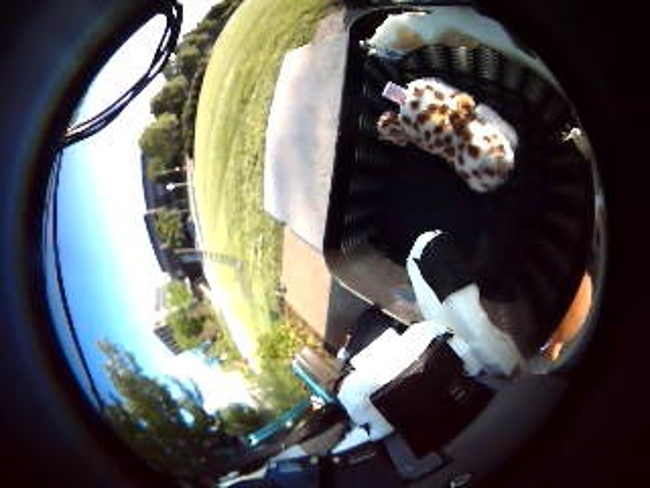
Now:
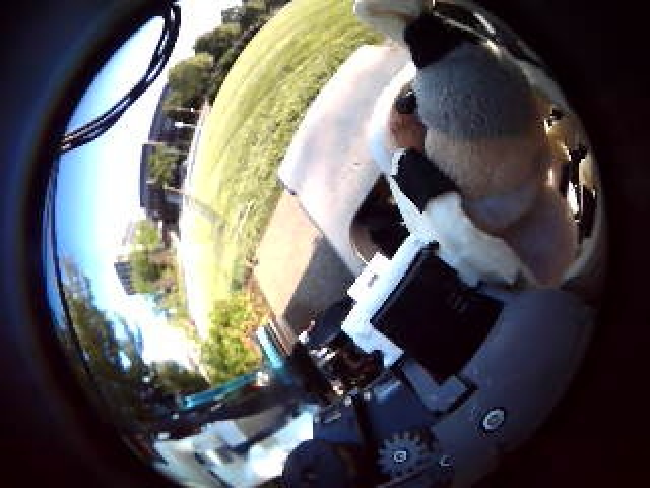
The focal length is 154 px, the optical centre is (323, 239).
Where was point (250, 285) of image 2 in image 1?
[287, 312]
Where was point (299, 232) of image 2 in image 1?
[313, 249]
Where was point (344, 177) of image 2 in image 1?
[319, 193]
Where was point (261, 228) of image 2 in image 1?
[277, 257]
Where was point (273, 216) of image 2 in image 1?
[284, 242]
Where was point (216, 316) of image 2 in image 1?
[263, 351]
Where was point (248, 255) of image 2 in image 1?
[275, 285]
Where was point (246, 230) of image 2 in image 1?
[266, 263]
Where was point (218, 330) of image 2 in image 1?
[268, 364]
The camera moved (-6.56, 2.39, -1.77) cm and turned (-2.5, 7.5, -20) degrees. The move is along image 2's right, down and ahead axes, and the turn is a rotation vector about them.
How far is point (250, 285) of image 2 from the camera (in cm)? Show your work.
In image 1: (287, 312)
Lens distortion: small
Corrected for the turn = (287, 312) rotated by (2.5, -7.5, 20) degrees = (243, 287)
Shift in x = 243 - 250 = -7 px, too small to triangulate
Depth: about 208.1 cm
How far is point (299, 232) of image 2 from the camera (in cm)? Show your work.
In image 1: (313, 249)
Lens distortion: small
Corrected for the turn = (313, 249) rotated by (2.5, -7.5, 20) degrees = (291, 235)
Shift in x = 291 - 299 = -8 px, too small to triangulate
Depth: about 130.9 cm
